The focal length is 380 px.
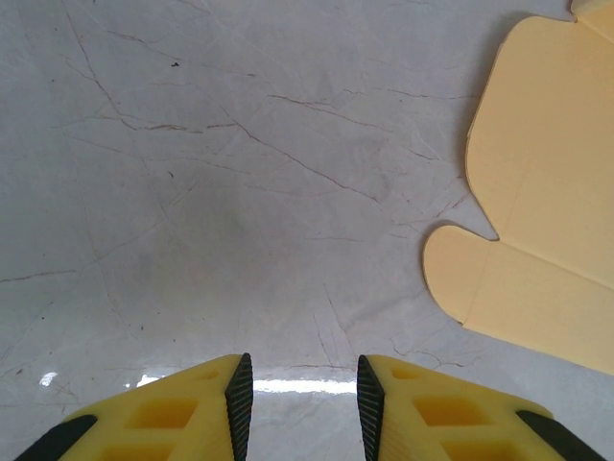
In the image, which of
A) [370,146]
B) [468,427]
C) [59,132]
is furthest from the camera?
[370,146]

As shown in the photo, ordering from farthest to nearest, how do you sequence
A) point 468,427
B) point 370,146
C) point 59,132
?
1. point 370,146
2. point 59,132
3. point 468,427

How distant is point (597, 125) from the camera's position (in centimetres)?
17.2

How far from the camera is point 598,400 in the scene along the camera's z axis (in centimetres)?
18.8

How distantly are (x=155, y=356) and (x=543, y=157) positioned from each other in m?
0.178

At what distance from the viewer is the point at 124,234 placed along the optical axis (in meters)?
0.122

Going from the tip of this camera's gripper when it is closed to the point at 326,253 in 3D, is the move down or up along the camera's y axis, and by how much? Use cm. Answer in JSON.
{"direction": "up", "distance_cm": 2.7}

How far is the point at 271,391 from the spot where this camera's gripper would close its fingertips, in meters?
0.055

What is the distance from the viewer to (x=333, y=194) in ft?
0.461

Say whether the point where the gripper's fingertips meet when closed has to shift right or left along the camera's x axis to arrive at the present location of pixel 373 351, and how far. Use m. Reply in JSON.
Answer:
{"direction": "right", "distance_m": 0.028}

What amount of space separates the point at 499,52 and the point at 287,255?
0.121 m

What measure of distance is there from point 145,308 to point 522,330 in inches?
6.35

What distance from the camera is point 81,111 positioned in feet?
0.379

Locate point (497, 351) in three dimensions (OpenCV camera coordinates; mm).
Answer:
(88, 54, 168)

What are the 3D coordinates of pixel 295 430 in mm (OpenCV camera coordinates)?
(-2, 77, 145)

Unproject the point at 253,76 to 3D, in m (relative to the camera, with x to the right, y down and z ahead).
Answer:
(-0.016, -0.053, 0.129)

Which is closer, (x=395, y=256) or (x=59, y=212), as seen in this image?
(x=59, y=212)

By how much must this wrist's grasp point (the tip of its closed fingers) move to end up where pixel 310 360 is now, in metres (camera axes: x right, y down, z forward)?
(0.003, 0.014, 0.051)

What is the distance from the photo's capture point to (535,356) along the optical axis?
0.175 meters

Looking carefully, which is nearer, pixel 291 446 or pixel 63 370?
pixel 63 370

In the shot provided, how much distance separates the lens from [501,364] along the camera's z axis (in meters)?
0.169

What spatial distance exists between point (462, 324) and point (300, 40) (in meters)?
0.131

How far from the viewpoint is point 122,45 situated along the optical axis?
0.117m

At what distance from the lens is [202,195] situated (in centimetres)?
12.8

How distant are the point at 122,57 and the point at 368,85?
85 mm

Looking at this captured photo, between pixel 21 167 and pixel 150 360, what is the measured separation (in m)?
0.073

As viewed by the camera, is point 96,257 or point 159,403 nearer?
point 159,403
